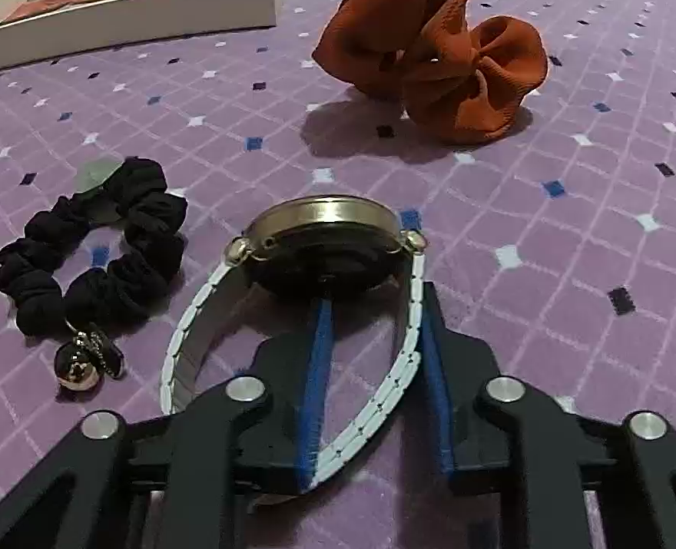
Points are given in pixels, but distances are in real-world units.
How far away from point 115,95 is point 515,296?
21.6 cm

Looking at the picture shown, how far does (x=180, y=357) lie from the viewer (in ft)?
0.369

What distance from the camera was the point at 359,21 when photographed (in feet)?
0.458

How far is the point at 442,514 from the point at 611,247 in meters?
0.095

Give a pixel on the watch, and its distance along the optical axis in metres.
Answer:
(329, 233), 0.110 metres

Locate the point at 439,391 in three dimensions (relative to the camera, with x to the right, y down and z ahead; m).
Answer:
(0.018, 0.022, 0.084)

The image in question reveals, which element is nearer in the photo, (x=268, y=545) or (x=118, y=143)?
(x=268, y=545)

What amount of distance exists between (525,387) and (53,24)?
35.1 cm

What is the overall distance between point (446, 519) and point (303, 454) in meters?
0.049

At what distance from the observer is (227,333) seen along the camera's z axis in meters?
0.126

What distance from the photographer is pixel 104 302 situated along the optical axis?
0.394 ft

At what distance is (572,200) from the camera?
0.147 m

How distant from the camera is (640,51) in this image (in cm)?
22.5

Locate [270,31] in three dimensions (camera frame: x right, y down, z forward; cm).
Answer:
(-4.5, -15.2, 27.1)

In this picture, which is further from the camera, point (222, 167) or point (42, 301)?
point (222, 167)

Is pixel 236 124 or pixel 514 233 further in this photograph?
pixel 236 124

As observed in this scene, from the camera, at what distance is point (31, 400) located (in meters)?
0.113

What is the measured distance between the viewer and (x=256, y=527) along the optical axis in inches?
3.96
